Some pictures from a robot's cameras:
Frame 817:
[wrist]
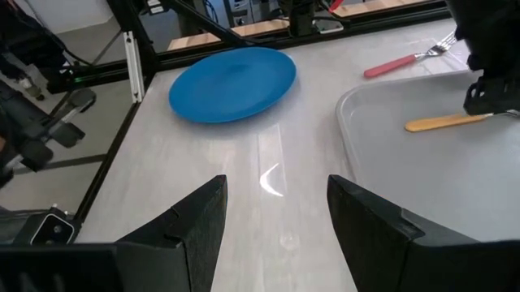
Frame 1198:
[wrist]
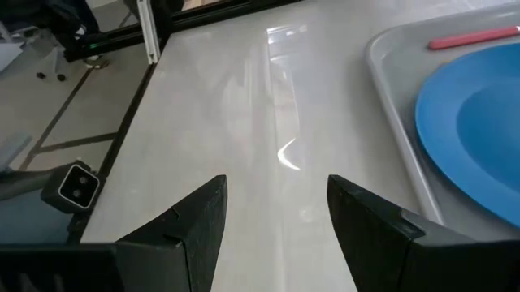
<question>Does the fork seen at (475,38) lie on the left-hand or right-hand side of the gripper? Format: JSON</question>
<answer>{"value": "right"}</answer>
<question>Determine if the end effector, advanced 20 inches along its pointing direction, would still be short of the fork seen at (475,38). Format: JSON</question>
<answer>{"value": false}</answer>
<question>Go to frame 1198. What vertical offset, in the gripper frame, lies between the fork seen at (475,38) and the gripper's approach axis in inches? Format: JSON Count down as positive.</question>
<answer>{"down_in": -2.7}</answer>
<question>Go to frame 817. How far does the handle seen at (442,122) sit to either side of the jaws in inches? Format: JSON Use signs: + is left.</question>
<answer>{"left_in": -9.3}</answer>
